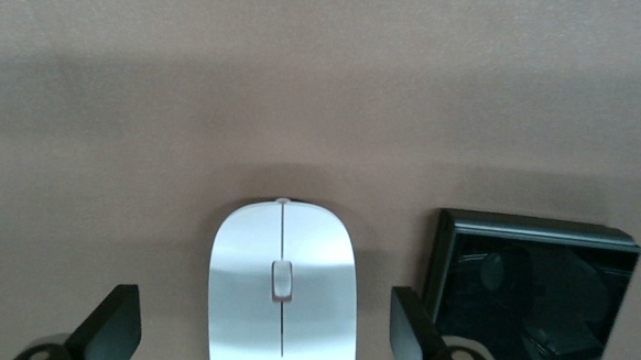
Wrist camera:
pixel of the glossy white mouse = x=283, y=305
